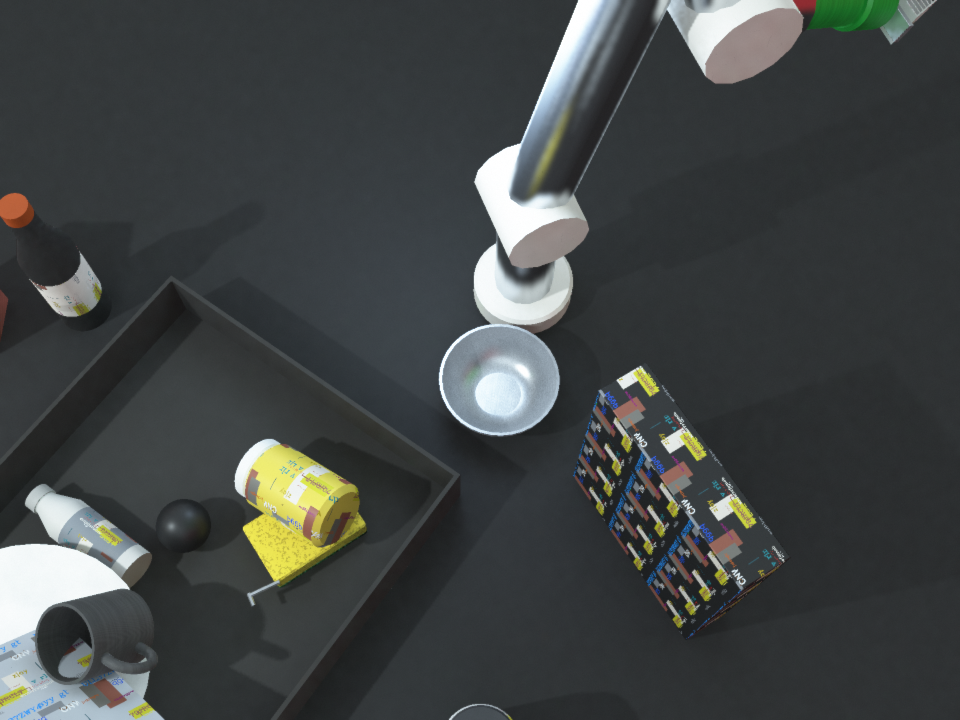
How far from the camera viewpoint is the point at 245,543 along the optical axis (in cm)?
119.7

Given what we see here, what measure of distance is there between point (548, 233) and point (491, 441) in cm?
26.7

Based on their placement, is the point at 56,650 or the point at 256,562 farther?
the point at 256,562

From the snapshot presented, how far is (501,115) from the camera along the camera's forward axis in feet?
4.672

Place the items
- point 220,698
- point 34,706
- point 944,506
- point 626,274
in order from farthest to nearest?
point 626,274 → point 944,506 → point 220,698 → point 34,706

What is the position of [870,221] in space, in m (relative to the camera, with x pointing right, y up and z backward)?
(0.482, 0.171, -1.368)

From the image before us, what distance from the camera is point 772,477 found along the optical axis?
1.237 m

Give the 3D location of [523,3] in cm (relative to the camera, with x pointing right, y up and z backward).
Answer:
(5.9, 48.1, -149.6)

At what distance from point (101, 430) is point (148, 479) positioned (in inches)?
3.24

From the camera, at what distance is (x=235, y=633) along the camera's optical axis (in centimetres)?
115.9

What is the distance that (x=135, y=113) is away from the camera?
141.9cm

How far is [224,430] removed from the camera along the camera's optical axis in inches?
49.12

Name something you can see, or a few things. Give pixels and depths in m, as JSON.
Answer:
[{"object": "mug", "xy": [110, 633], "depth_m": 1.025}, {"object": "ball", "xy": [183, 525], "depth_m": 1.148}]

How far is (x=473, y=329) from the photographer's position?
4.096 feet

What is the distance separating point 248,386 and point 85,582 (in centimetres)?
27.8

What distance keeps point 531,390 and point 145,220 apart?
1.704 ft

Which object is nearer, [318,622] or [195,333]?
[318,622]

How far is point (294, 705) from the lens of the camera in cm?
109.2
